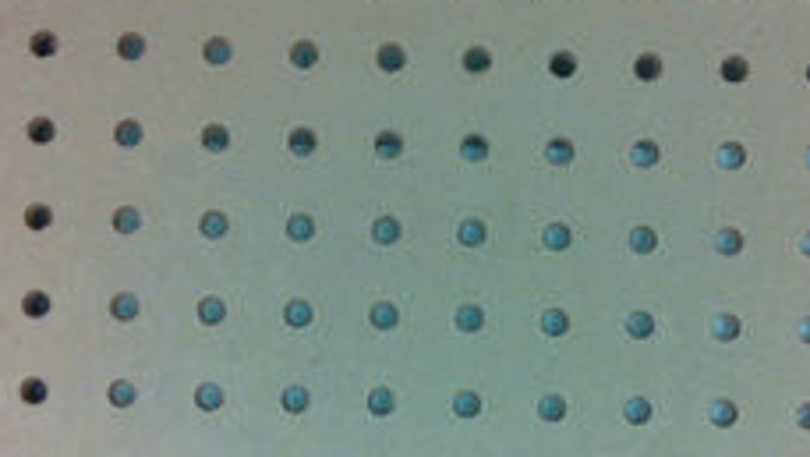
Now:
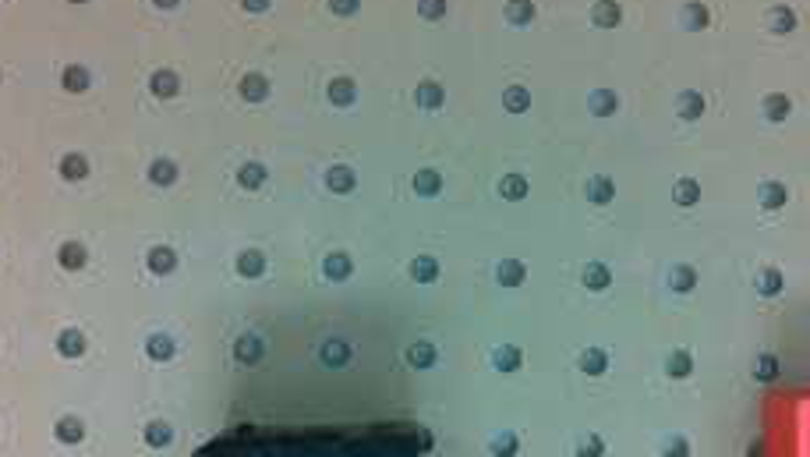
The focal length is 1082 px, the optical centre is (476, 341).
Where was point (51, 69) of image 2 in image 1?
[97, 384]
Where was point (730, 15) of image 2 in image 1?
[761, 326]
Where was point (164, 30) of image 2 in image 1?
[209, 345]
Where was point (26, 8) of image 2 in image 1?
[73, 325]
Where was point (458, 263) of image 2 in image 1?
out of view
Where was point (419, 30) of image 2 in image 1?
[456, 342]
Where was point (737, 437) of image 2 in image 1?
out of view
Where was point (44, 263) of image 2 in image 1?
out of view
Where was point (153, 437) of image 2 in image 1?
out of view
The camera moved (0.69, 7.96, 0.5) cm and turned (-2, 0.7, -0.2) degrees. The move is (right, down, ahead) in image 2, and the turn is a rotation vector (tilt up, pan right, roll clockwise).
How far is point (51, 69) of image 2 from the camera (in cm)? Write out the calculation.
Match in image 1: (97, 384)
Lens distortion: small
With the camera's turn undone = (97, 384) rotated by (2, -0.7, 0.2) degrees = (82, 345)
Shift in y = 345 - 69 = 276 px
Pixels from centre = 345 - 341 = 4 px
Depth = (focal length · move down - pixels from centre · move ahead) / shift = (1082 · 7.96 - 4 · 0.5) / 276 = (8612.72 - 2) / 276 = 8610.72 / 276 = 31.2 cm
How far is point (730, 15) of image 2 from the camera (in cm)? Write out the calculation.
Match in image 1: (761, 326)
Lens distortion: small
With the camera's turn undone = (761, 326) rotated by (2, -0.7, 0.2) degrees = (747, 289)
Shift in y = 289 - 15 = 274 px
Pixels from centre = 289 - 341 = -52 px
Depth = (focal length · move down - pixels from centre · move ahead) / shift = (1082 · 7.96 - (-52) · 0.5) / 274 = (8612.72 - (-26)) / 274 = 8638.72 / 274 = 31.5 cm
